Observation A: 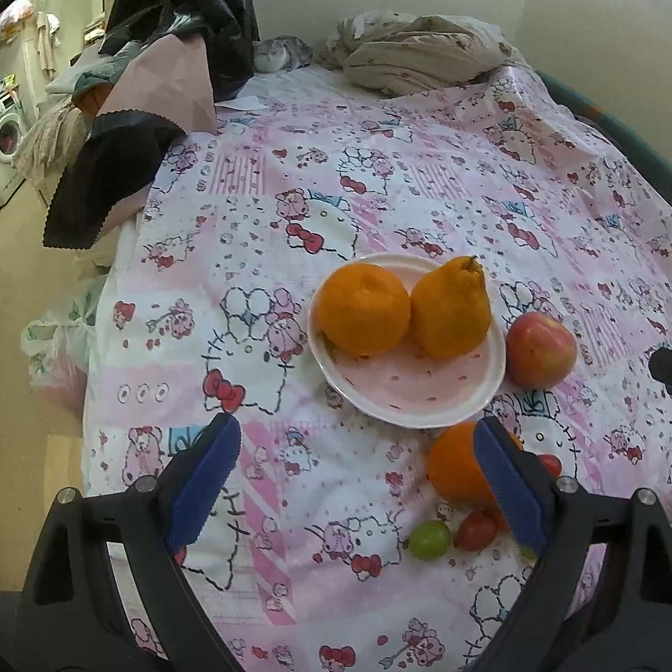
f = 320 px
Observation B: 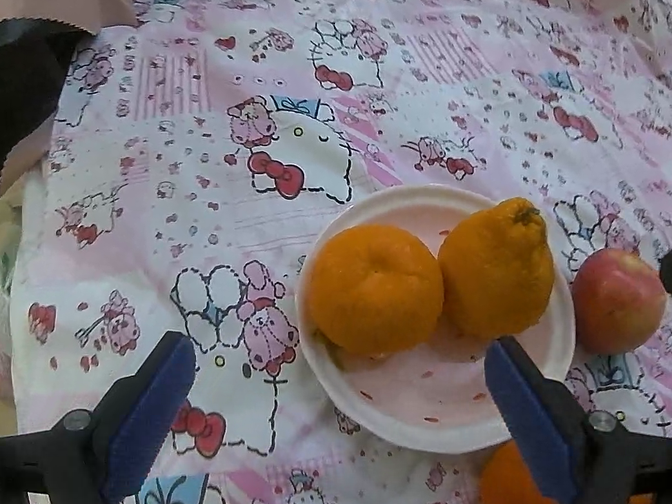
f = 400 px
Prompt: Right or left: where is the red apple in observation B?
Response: Right.

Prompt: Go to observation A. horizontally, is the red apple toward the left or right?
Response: Right.

